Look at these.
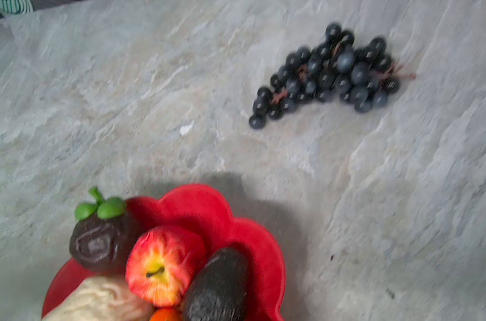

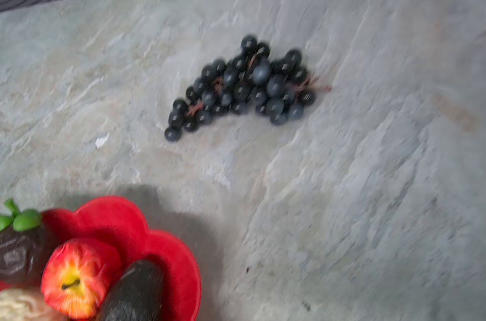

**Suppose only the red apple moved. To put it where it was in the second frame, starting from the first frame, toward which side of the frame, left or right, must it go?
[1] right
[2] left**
[2] left

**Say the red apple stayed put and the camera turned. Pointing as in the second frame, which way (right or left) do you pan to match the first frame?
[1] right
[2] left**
[2] left

